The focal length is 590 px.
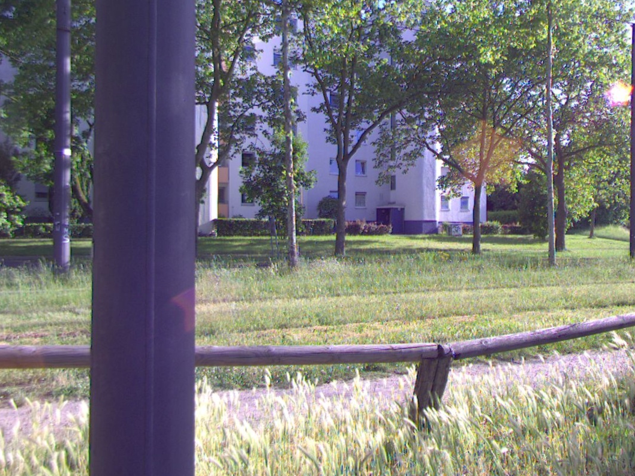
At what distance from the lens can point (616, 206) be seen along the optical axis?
2617 inches

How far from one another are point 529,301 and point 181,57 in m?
8.71

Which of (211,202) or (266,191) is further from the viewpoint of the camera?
(211,202)

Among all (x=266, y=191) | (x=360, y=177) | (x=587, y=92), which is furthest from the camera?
(x=360, y=177)

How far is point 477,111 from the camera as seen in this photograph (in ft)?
112

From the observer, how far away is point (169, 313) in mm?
8249

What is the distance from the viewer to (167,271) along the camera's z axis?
13971 mm

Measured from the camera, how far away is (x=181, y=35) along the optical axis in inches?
84.3

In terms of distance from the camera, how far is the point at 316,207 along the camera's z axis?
50713mm

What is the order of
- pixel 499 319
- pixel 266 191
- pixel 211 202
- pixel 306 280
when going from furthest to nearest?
pixel 211 202 → pixel 266 191 → pixel 306 280 → pixel 499 319

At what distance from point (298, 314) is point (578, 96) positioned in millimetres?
25368

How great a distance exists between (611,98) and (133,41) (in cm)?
3094

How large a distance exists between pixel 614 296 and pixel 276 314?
6.23 m

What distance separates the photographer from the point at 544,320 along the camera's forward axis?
7.86 meters

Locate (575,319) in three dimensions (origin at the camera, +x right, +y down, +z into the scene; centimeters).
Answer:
(358, 109, 790)

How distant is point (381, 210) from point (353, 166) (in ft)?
17.4

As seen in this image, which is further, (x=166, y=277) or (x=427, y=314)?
(x=166, y=277)

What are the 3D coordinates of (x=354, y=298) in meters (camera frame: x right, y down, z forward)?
(0.60, 0.90, 9.26)

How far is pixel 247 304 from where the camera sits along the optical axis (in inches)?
351

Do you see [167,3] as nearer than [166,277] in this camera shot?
Yes

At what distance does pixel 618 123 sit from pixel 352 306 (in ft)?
79.5

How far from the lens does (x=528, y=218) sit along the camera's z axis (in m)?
48.4

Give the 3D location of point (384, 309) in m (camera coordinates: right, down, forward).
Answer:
(1.04, 1.05, 9.02)
